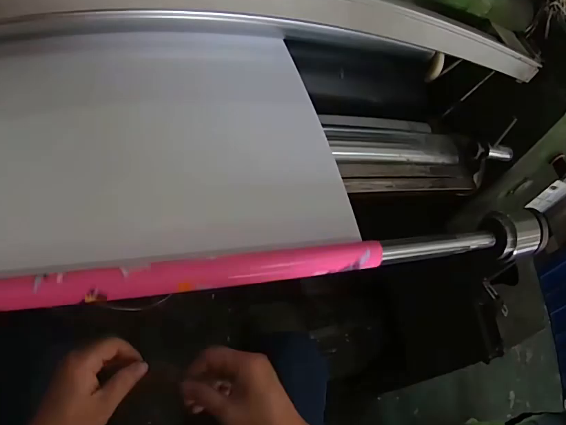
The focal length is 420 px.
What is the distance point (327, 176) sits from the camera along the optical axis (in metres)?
0.48

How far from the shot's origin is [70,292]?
0.962ft

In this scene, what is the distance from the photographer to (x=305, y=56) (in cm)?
58.1

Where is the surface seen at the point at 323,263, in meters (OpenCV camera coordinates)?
(0.039, 0.047, 0.401)

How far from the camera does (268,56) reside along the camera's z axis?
54.4 cm

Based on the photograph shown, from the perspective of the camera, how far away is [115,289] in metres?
0.31

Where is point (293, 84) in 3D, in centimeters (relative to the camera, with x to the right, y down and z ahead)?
(2.0, -16.4, 53.1)

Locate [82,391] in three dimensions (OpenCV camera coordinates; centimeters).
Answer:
(-15.9, 14.8, 29.6)

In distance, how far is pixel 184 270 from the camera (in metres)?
0.34

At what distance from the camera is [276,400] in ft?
1.11

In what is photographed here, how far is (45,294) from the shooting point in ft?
0.94

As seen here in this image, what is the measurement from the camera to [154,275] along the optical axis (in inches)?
12.87
